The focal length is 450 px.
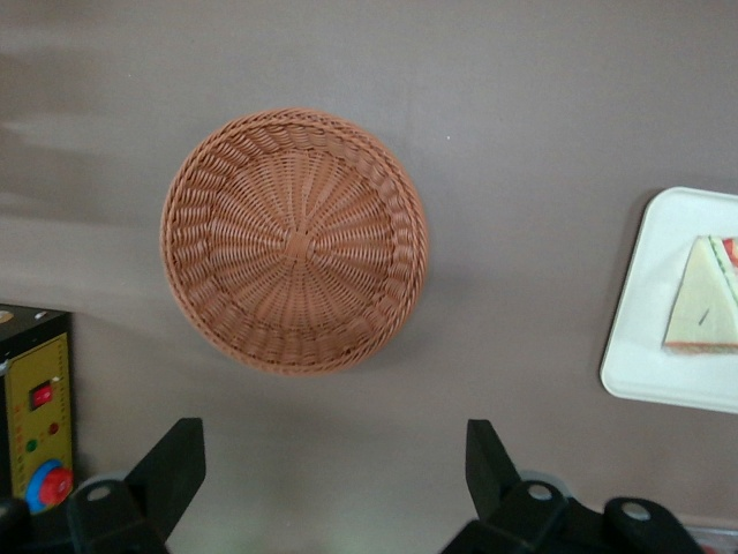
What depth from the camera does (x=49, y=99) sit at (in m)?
0.51

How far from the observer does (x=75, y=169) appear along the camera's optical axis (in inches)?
20.66

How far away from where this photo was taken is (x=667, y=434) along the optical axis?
592mm

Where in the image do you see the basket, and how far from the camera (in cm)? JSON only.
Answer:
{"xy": [294, 240], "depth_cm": 52.7}

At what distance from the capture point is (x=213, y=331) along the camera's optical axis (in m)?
0.52

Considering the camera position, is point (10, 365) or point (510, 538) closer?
point (510, 538)

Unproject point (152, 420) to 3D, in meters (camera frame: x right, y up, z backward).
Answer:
(-0.295, -0.185, -0.599)

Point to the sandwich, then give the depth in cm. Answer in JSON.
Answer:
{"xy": [703, 302], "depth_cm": 54.7}

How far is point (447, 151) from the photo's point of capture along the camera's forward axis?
1.685 ft

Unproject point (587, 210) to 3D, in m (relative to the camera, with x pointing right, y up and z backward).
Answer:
(0.255, 0.086, -0.527)

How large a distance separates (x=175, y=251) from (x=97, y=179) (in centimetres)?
14.1

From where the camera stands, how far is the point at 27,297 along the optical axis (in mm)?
561

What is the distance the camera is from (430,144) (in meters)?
0.51

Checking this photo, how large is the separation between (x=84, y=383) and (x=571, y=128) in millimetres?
686

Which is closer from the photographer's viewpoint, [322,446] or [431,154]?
[431,154]

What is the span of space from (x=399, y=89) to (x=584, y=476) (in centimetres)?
55.6

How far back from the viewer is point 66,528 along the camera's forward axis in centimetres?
9.7

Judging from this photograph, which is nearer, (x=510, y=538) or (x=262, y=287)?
(x=510, y=538)

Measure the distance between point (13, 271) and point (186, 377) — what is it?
248 mm
